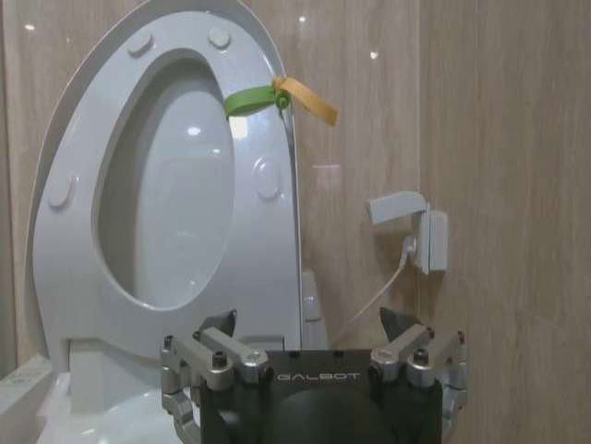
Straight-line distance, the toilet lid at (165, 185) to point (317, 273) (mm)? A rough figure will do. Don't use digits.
Four hundred fifteen millimetres
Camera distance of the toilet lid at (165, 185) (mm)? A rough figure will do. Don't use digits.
Five hundred millimetres
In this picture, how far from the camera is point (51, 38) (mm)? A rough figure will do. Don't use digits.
Eight hundred millimetres
